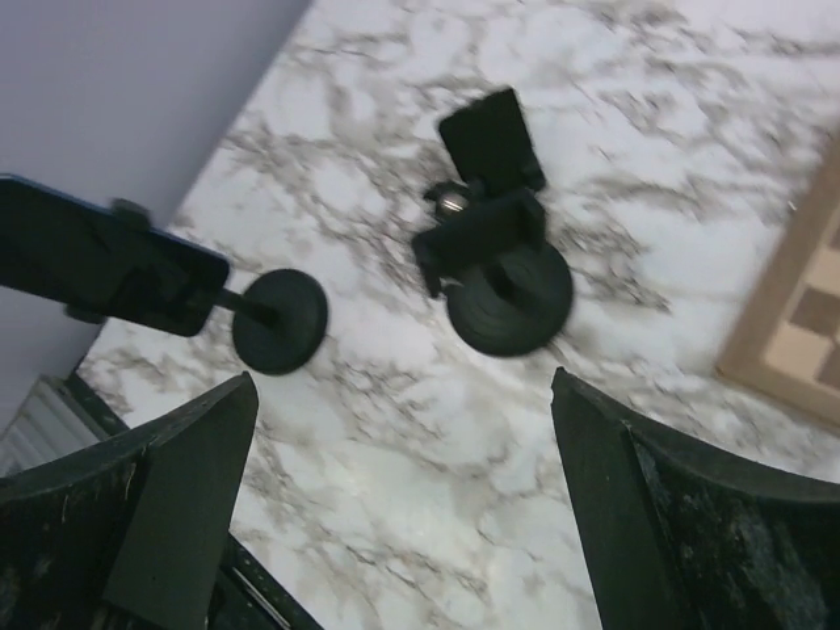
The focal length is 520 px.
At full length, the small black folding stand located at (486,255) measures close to 7.9 in.
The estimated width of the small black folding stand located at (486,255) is 2.8 in.
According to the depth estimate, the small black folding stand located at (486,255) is 11.4 in from the camera.
